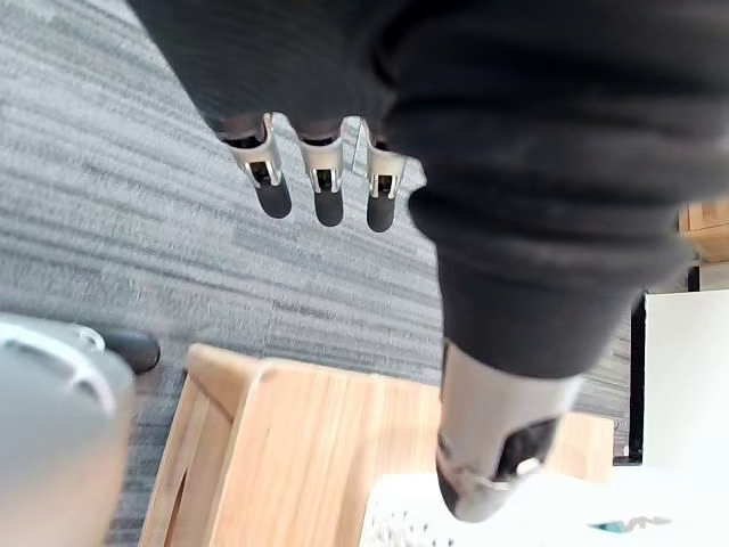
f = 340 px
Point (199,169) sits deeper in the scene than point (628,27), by 52.2 centimetres.
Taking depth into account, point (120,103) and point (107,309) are 31.2 centimetres apart.
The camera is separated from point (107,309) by 48.8 centimetres.
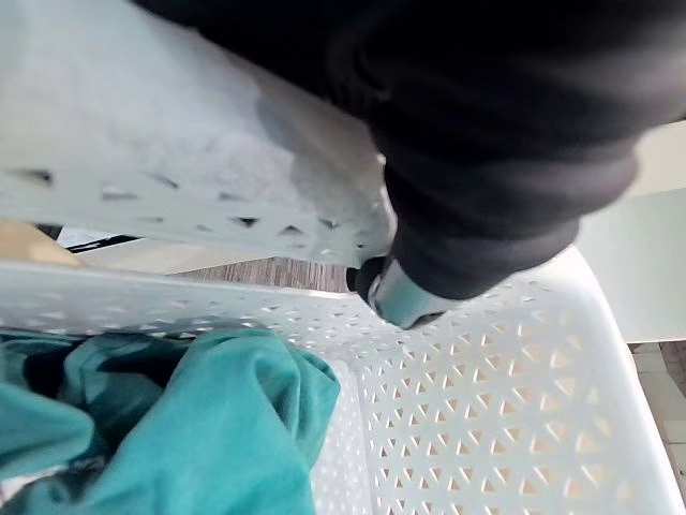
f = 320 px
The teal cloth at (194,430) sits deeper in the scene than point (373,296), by 2.3 centimetres.
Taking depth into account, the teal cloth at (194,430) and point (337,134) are 12.0 centimetres apart.
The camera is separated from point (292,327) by 17.3 centimetres.
